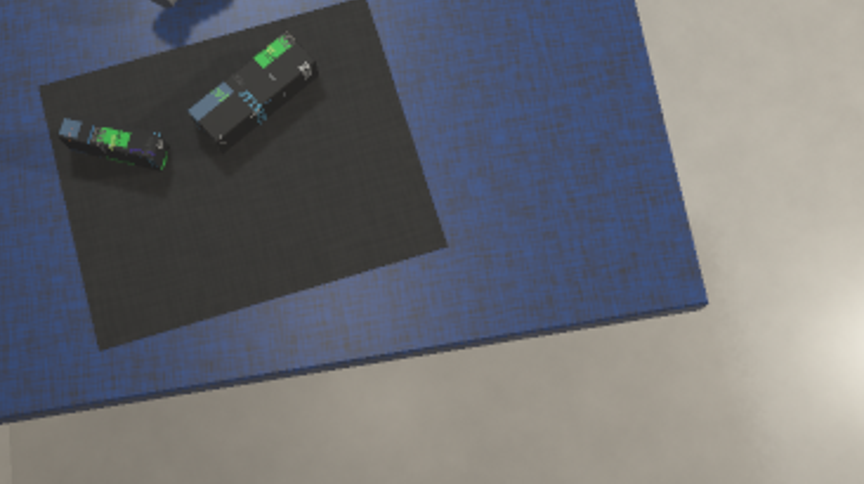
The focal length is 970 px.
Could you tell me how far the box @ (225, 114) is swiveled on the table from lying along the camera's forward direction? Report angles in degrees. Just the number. 44
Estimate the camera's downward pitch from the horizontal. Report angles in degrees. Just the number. 75
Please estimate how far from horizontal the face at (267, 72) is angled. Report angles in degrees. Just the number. 0
